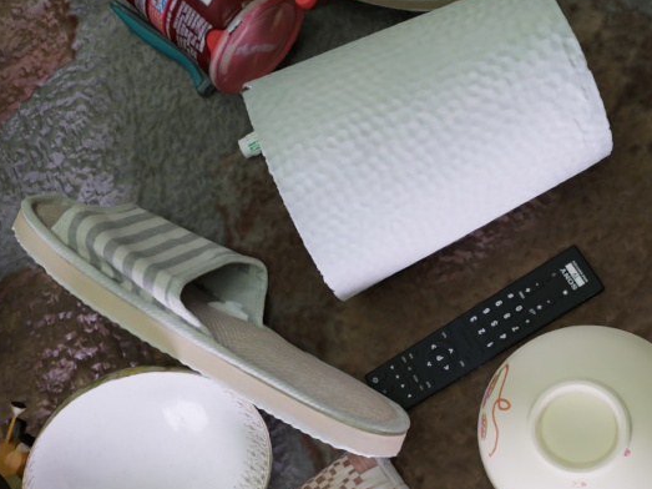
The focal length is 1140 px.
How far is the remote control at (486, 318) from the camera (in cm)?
64.7
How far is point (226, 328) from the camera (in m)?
0.64
